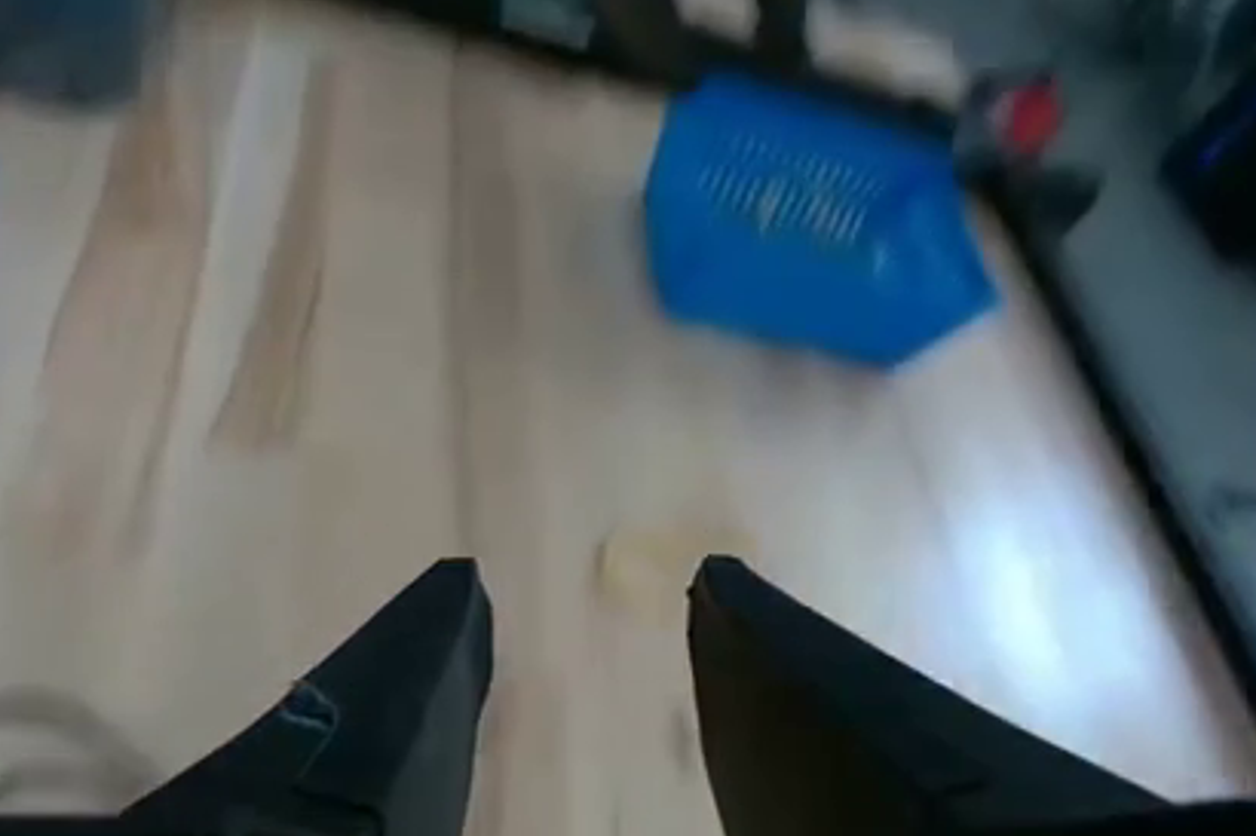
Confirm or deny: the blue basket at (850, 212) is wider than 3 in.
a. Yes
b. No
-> a
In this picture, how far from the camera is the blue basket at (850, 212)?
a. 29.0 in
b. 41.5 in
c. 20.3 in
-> c
